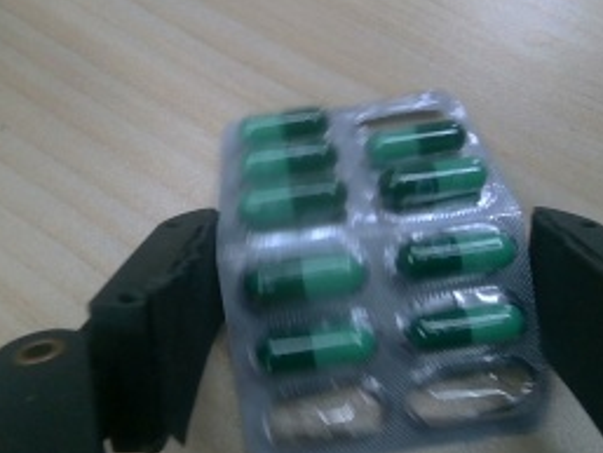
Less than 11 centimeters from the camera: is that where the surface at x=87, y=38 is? No
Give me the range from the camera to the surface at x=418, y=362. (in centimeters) It's 8.3 centimeters away.
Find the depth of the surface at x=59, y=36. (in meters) Depth: 0.142 meters.
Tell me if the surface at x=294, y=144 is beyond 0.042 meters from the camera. Yes
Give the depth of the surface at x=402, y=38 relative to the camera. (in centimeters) 13.7 centimeters, roughly.
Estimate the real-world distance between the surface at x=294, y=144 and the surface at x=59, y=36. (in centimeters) approx 8.8 centimeters
